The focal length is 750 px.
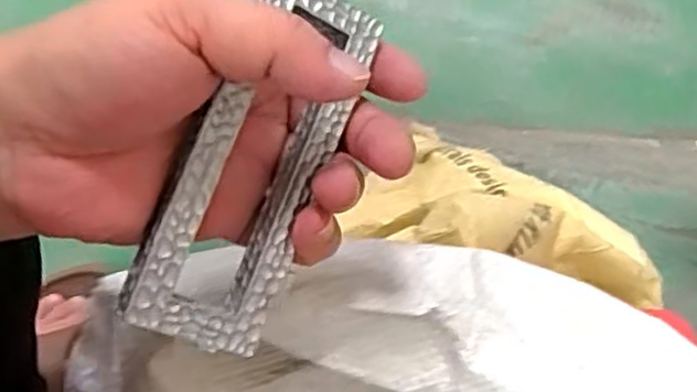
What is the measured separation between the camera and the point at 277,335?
254 millimetres

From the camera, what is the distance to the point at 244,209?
0.795 ft

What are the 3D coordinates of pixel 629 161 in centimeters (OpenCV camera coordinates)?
(26.3, -3.3, 68.9)

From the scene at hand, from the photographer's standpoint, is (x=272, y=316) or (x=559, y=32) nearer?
(x=272, y=316)

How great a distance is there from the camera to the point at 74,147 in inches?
7.79

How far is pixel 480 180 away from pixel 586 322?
1.023 feet

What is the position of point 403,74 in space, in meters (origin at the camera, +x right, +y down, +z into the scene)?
(0.018, -0.039, 0.240)

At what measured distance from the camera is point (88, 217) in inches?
8.14

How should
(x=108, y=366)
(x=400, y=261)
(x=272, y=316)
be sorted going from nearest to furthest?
(x=272, y=316) → (x=400, y=261) → (x=108, y=366)

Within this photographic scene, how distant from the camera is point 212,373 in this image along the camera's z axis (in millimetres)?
270

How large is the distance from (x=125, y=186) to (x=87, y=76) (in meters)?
0.036

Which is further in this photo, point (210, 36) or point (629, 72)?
point (629, 72)

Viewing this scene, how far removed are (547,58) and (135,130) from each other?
59.1cm

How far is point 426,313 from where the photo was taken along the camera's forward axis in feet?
0.866

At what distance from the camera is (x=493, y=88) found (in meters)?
0.718

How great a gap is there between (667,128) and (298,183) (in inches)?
22.22

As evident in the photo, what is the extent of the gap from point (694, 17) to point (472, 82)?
23.2 cm

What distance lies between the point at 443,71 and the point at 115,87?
0.571 metres

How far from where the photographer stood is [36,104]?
0.193 meters

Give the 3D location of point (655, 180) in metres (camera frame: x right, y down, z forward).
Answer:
(0.285, -0.015, 0.683)

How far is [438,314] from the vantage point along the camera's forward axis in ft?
0.871

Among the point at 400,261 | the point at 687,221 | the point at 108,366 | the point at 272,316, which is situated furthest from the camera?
the point at 687,221
